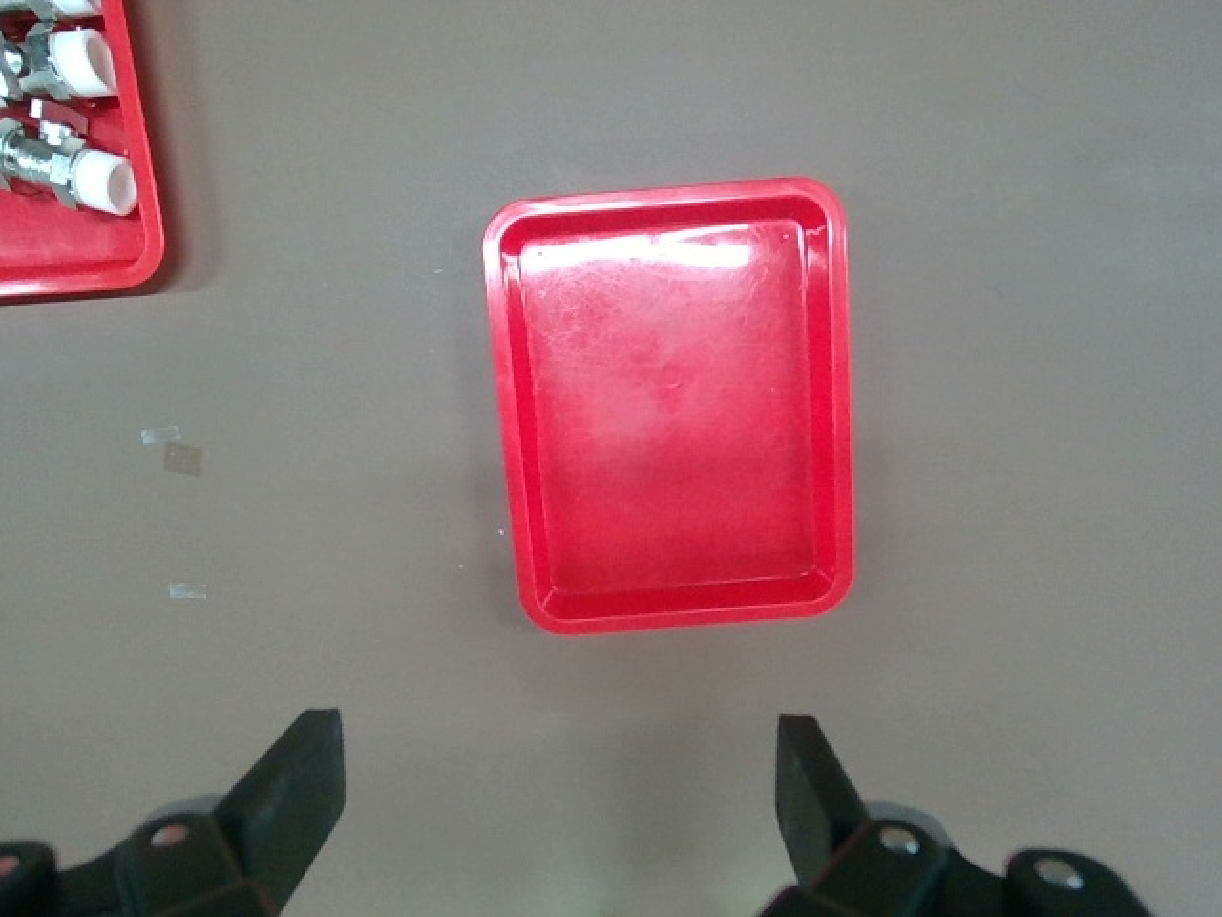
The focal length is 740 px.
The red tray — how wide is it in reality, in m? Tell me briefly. 0.267 m or so.
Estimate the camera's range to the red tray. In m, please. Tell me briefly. It's 0.583 m away.
